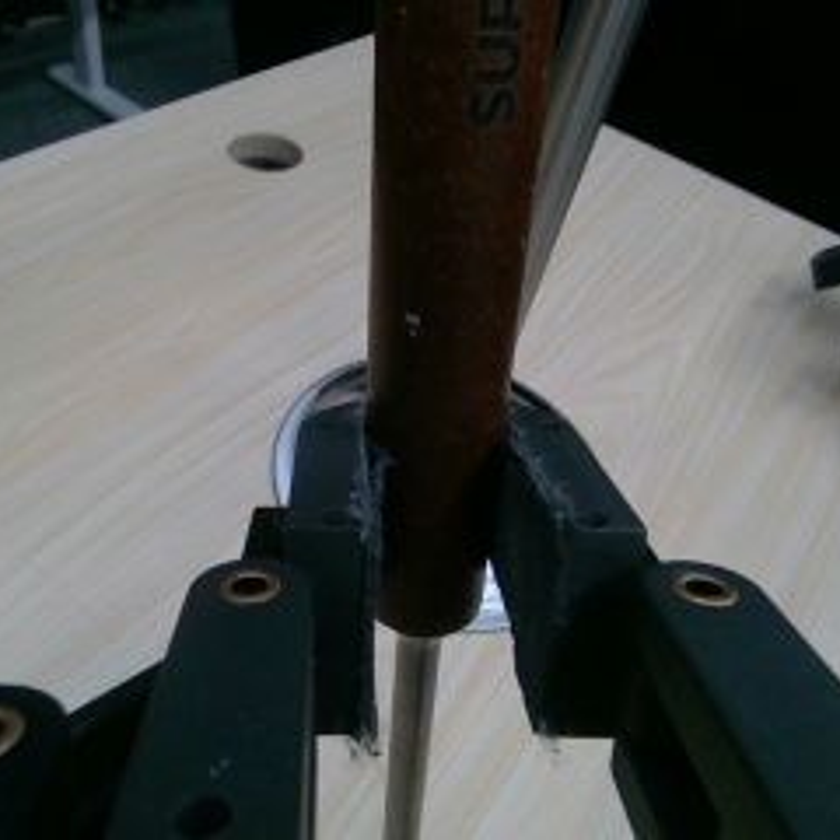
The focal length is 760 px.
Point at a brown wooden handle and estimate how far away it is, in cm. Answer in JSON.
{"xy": [456, 264], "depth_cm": 8.0}
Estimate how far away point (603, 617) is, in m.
0.076
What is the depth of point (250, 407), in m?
0.343
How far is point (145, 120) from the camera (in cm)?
49.7
